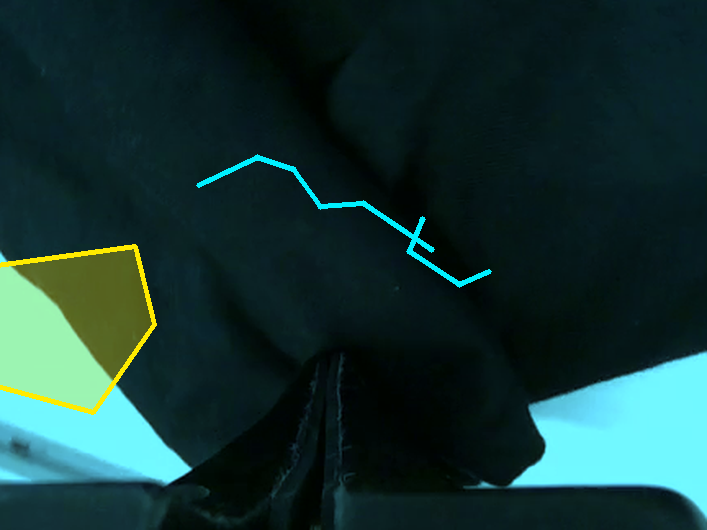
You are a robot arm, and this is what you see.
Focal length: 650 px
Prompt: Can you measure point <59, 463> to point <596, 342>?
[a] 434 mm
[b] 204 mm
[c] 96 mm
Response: b

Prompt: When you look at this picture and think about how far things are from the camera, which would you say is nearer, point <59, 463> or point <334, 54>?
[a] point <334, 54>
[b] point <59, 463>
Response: a

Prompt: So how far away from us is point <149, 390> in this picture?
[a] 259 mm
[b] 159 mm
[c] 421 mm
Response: b

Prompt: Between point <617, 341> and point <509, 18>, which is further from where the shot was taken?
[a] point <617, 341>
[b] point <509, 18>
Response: a

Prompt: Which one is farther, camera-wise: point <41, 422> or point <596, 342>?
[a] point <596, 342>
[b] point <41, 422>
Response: b

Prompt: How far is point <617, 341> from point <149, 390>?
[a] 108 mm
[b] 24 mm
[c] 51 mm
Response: a

